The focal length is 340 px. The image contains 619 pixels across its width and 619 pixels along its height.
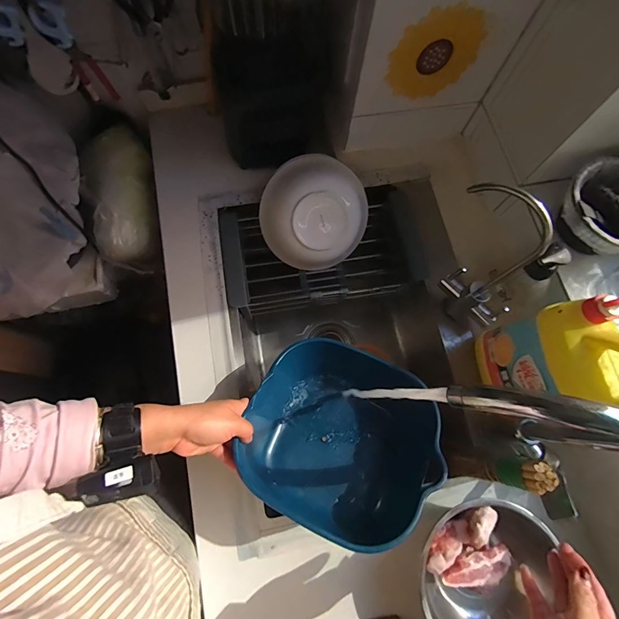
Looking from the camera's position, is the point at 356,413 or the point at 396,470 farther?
the point at 356,413

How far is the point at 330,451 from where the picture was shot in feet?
1.70

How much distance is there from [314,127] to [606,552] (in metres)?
0.86

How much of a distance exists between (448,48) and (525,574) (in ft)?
2.25

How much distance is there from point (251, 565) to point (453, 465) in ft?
1.13

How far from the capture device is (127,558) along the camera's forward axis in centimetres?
32.4

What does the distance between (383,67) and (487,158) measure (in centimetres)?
32.1

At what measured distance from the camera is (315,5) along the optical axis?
461 mm

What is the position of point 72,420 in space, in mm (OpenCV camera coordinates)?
(-235, 110, 343)

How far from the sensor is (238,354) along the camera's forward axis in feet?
1.97

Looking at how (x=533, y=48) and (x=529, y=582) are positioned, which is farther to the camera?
(x=533, y=48)

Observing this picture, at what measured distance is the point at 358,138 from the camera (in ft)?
2.08

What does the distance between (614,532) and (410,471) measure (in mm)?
345

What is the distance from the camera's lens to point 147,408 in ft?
1.27

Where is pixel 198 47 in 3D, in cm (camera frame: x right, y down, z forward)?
(-20.0, -47.2, 62.2)

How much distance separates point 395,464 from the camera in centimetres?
47.4

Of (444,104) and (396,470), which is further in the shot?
(444,104)

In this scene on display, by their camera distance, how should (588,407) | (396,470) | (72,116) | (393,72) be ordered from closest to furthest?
1. (588,407)
2. (396,470)
3. (393,72)
4. (72,116)

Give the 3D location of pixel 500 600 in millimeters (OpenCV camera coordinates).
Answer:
(275, 418, 497)

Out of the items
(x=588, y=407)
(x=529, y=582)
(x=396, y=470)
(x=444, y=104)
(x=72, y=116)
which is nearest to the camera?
(x=588, y=407)

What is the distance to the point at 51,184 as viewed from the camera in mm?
617

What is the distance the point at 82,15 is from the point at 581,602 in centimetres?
96.9

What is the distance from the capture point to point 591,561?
1.908 feet
